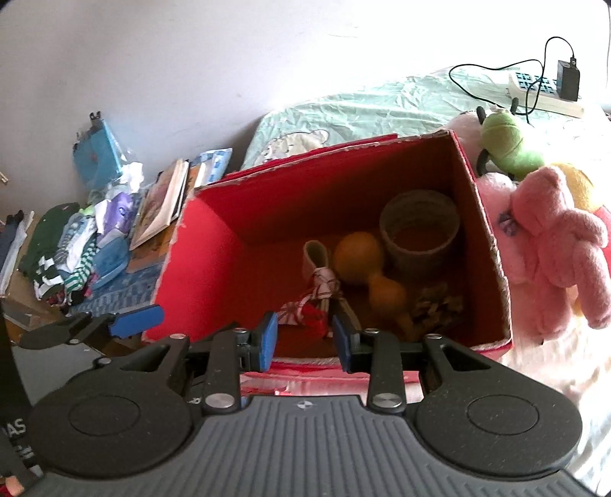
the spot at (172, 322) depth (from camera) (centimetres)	24
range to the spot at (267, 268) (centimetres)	35
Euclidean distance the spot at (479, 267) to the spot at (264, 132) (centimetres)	49
